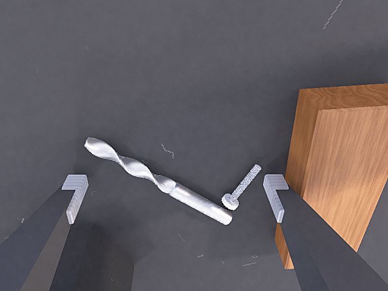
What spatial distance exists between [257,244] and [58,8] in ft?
0.571

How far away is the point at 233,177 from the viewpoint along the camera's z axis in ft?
0.537

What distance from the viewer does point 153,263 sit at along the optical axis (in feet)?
0.665

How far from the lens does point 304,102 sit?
0.132 meters

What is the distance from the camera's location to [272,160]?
15.9cm

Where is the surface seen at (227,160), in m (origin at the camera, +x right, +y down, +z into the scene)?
(0.018, 0.008, 0.157)

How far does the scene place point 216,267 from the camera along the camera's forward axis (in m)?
0.209

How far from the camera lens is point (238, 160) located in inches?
6.20

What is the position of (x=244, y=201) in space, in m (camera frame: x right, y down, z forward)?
(0.030, 0.033, 0.175)

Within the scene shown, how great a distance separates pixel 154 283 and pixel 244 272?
0.066m

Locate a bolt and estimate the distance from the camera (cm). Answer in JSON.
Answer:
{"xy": [232, 197], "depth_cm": 16.4}

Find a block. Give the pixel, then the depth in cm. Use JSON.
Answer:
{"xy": [345, 154], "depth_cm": 13.0}

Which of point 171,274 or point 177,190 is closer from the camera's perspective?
point 177,190

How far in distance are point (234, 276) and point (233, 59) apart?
0.525 ft

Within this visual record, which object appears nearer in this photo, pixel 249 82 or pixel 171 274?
pixel 249 82

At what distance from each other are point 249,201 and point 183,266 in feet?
0.238

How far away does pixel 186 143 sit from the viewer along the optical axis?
150 mm

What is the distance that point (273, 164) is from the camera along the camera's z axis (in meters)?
0.160
